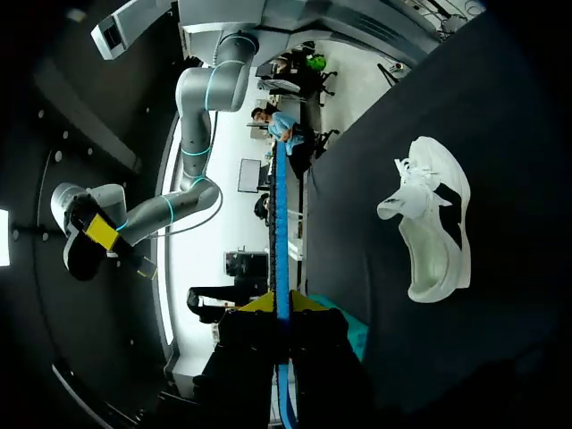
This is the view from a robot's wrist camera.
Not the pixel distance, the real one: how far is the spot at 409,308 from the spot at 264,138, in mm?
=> The distance is about 3576 millimetres.
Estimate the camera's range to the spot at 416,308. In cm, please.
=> 28.8 centimetres, roughly.
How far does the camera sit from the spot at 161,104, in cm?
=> About 260.8 centimetres.
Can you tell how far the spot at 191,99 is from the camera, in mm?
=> 348 millimetres, roughly.
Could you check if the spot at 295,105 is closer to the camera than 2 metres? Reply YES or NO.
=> NO.
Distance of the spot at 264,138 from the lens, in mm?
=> Roughly 3361 millimetres.
